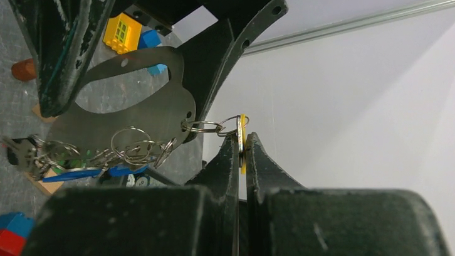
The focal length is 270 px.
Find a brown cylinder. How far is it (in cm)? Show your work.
Location: (23, 68)
Edge pixels: (20, 61), (26, 81)
Span in pixels = √((26 − 20)² + (81 − 61)²) = 21 px
Physical span ≈ 2.9 cm
Depth = focal length × physical span ÷ span in pixels = 270 × 2.9 ÷ 21 = 37.3 cm
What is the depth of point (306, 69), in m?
0.904
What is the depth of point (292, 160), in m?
0.797
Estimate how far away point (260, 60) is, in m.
0.988
